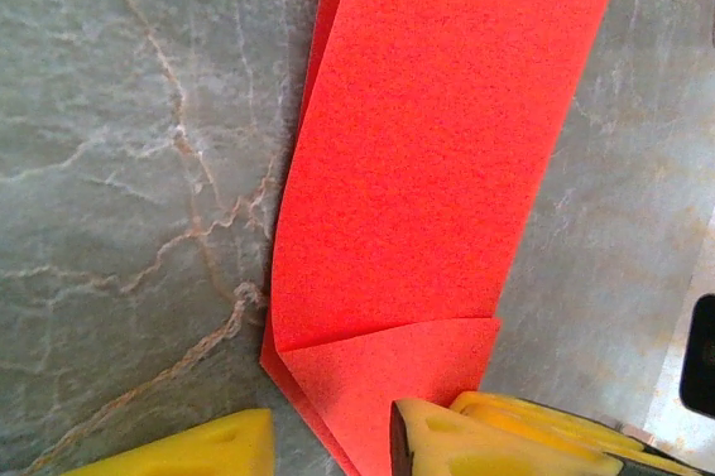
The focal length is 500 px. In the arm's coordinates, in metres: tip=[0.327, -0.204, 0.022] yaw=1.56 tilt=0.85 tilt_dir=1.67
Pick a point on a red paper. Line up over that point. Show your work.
Red paper: at (444, 73)
Where the gripper would land: (302, 407)
Error right in the picture ≈ 0.043 m
Error up in the picture ≈ 0.060 m
Picture right, in the arm's axes = (cos(yaw), sin(yaw)) = (cos(1.56), sin(1.56)) = (0.011, 1.000)
Picture up, in the arm's axes = (-sin(yaw), cos(yaw)) = (-1.000, 0.011)
Move = error right × picture right + error up × picture up = 0.043 × (0.011, 1.000) + 0.060 × (-1.000, 0.011) = (-0.060, 0.044) m
Target = tip + move = (0.327, -0.204) + (-0.060, 0.044) = (0.267, -0.160) m
Length of the move = √((-0.060)² + 0.044²) = 0.074 m
Lined up to begin with (within 0.02 m)? 0.074 ≥ 0.02, so no
